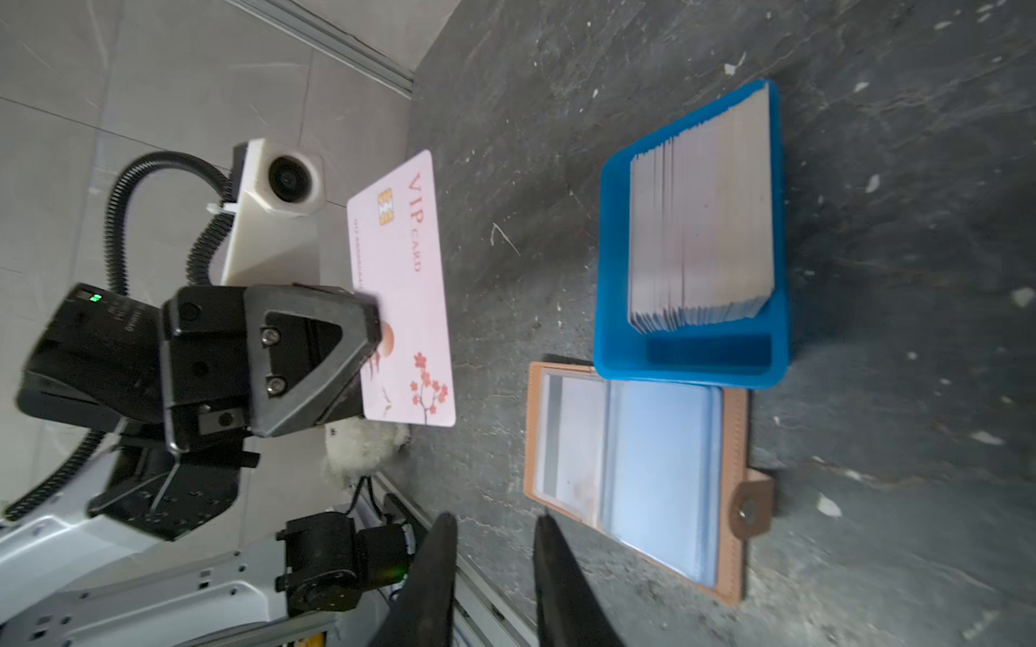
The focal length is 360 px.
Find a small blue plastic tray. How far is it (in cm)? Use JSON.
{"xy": [735, 353], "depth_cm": 19.8}
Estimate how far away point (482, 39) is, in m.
0.50
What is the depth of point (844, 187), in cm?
17.0
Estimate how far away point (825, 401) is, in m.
0.17
